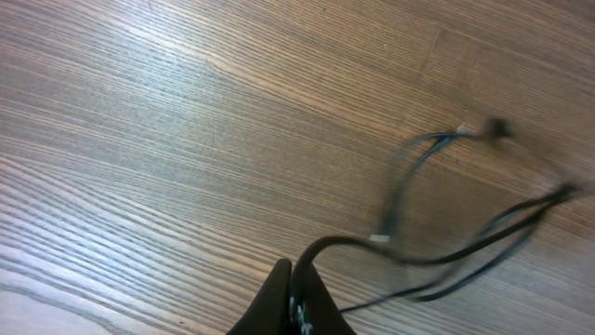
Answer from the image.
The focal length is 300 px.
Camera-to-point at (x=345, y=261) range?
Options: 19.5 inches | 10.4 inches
10.4 inches
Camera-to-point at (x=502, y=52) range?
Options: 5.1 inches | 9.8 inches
9.8 inches
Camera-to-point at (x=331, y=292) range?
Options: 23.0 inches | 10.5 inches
10.5 inches
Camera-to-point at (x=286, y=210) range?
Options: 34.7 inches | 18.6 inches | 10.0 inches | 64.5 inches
10.0 inches
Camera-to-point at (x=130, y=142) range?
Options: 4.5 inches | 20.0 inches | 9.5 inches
9.5 inches
